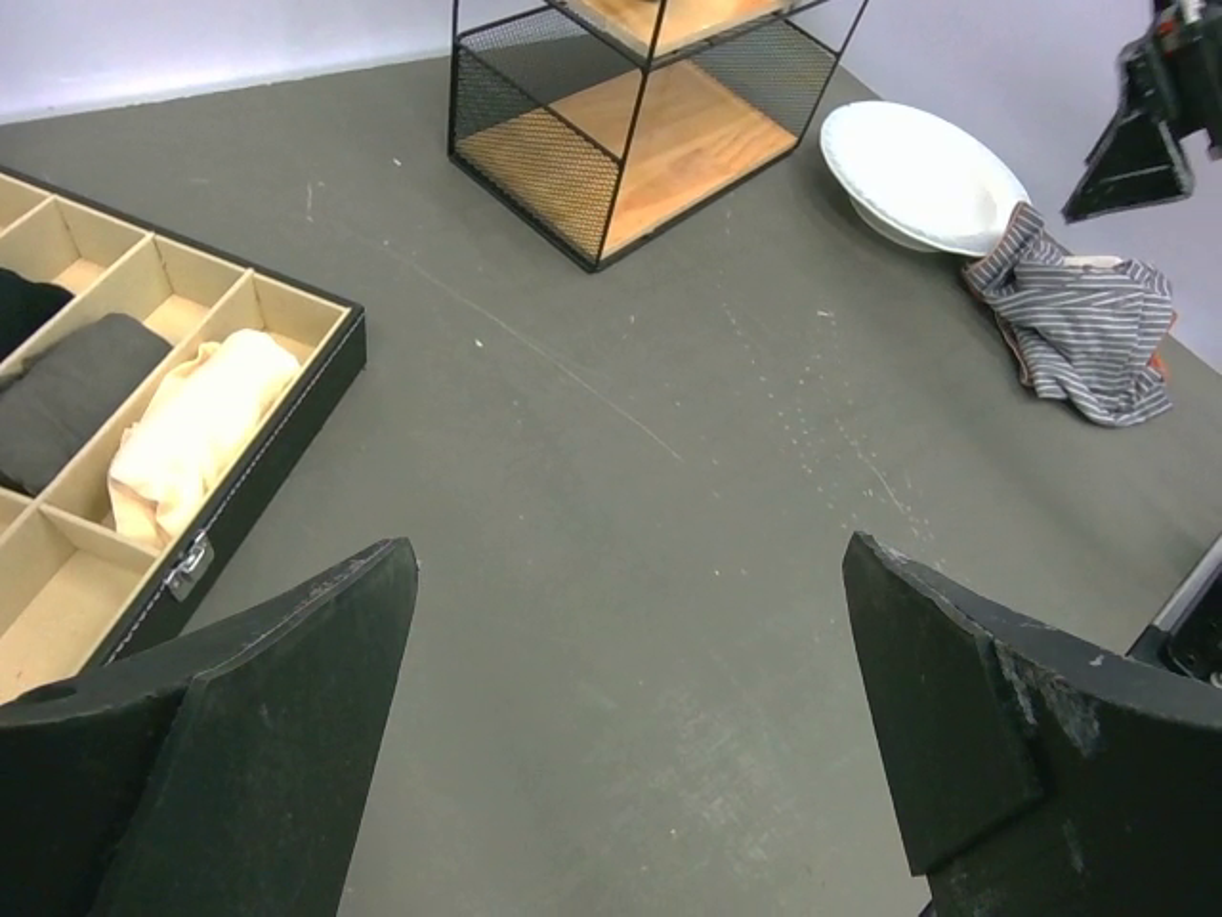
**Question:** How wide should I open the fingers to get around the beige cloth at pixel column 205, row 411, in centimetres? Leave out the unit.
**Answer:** 4.8

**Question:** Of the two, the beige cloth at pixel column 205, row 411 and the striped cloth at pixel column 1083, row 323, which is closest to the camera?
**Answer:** beige cloth

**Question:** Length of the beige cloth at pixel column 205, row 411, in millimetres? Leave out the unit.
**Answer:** 116

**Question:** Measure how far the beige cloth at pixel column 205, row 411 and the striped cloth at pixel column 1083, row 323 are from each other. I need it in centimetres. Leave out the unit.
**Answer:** 59.9

